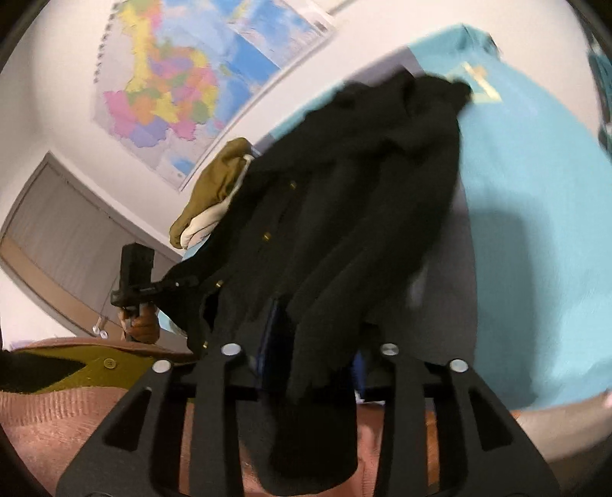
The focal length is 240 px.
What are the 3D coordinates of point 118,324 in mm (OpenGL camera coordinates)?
(-1317, -515, -1159)

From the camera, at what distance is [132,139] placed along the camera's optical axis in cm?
66.8

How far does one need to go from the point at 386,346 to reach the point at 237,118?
671 mm

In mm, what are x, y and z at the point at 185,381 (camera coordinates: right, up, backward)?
(-42, -45, -62)

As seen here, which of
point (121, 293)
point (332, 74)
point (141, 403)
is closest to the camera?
point (141, 403)

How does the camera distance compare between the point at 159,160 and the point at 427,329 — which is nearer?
the point at 427,329

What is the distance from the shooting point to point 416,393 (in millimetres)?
54

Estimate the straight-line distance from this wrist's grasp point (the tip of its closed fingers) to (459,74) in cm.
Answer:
37.4

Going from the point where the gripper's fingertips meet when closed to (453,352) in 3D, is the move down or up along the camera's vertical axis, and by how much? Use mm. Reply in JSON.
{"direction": "down", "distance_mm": 20}

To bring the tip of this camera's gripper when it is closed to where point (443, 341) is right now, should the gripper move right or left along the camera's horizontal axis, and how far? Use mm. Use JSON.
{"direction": "right", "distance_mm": 74}

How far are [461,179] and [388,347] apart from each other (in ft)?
0.485

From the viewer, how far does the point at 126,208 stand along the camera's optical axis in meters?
1.172

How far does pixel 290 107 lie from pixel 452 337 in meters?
0.586

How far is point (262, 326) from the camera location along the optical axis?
0.093m

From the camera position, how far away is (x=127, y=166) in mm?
818

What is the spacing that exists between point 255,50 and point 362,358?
0.602 m

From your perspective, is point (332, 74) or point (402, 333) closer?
point (402, 333)

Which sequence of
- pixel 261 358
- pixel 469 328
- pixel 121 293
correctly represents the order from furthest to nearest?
pixel 121 293, pixel 469 328, pixel 261 358

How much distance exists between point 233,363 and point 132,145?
1060 mm

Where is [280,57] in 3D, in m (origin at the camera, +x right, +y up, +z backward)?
(-0.068, 0.434, -0.396)

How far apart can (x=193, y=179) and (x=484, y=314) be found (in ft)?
3.159

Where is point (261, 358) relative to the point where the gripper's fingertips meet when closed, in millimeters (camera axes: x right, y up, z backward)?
(-19, -3, 52)

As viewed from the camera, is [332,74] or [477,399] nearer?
[477,399]

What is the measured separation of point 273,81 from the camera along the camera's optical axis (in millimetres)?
455

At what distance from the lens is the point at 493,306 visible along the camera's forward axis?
100 mm

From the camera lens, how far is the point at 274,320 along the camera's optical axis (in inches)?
3.90

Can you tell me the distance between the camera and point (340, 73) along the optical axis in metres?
0.408
